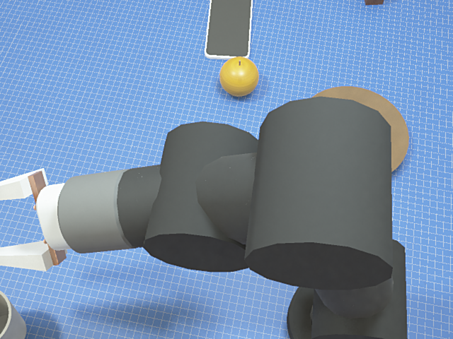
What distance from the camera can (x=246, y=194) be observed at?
1.272 ft

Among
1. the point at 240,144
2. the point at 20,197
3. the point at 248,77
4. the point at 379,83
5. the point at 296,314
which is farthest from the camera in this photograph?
the point at 379,83

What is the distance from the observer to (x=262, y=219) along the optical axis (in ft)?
1.13

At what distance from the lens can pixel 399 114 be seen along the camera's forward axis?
0.83m

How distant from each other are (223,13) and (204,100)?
0.18 m

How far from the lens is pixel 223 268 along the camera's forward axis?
487mm

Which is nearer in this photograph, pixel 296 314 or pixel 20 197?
pixel 20 197

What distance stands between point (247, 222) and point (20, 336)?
42.8 cm

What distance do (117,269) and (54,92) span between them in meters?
0.32

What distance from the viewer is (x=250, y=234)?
358mm

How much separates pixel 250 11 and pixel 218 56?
111 mm

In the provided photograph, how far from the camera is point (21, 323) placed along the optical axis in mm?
673

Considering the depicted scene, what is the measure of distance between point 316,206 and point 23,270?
1.765 ft

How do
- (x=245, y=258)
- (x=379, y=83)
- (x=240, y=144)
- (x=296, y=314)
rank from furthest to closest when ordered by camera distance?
(x=379, y=83), (x=296, y=314), (x=240, y=144), (x=245, y=258)

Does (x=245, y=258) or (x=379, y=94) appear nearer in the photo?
(x=245, y=258)

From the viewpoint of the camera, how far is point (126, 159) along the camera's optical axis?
2.679 feet

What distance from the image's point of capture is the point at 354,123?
355mm

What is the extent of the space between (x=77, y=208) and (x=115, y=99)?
41.7 centimetres

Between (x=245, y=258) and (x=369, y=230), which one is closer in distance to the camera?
(x=369, y=230)

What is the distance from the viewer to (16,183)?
0.50 metres

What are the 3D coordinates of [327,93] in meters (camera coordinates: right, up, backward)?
(0.157, 0.118, -0.848)

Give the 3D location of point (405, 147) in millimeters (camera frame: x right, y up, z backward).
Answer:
(264, 33, -802)

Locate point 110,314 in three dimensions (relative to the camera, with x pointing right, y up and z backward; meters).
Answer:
(-0.151, -0.189, -0.710)
